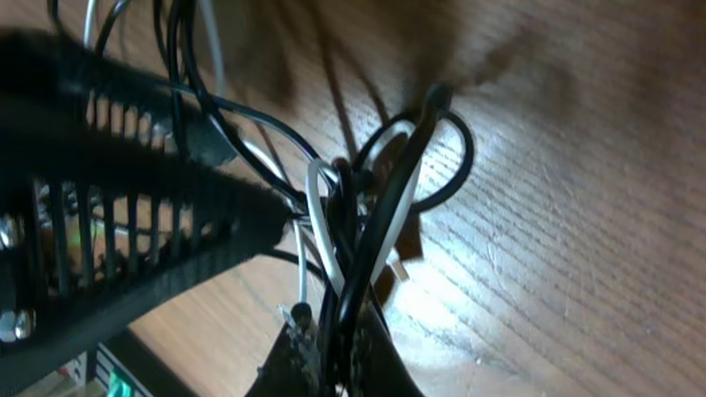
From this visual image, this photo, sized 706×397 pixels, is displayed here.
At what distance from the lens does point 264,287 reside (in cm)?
23.5

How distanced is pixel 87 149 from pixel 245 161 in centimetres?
9.1

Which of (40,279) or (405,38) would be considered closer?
(40,279)

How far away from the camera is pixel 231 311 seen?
0.258 metres

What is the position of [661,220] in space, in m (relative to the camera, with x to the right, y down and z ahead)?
(0.092, 0.007, 0.136)

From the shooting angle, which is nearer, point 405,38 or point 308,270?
point 405,38

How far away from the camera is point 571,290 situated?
15.6 cm

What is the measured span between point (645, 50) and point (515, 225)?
0.065 m

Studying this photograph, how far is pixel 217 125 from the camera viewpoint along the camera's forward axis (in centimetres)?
15.7

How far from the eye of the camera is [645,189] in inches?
5.31

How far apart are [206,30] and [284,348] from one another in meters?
0.164

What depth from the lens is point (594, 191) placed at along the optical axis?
0.142 m

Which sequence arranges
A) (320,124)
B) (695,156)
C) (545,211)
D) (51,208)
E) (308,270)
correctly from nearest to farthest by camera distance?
(51,208), (695,156), (545,211), (320,124), (308,270)

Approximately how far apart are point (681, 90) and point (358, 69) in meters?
0.098

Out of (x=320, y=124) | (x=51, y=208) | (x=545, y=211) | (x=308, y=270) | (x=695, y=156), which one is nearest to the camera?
(x=51, y=208)

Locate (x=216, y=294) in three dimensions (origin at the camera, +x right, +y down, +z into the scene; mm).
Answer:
(-83, 58, 259)

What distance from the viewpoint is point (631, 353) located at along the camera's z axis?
15.4cm

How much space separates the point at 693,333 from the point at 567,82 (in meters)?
0.088

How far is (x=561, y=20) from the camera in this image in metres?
0.129

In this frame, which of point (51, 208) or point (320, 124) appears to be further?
point (320, 124)

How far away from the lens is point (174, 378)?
1.056 feet

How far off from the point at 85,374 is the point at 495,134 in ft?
1.192

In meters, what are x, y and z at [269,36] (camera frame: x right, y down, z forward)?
(-0.035, -0.067, 0.178)
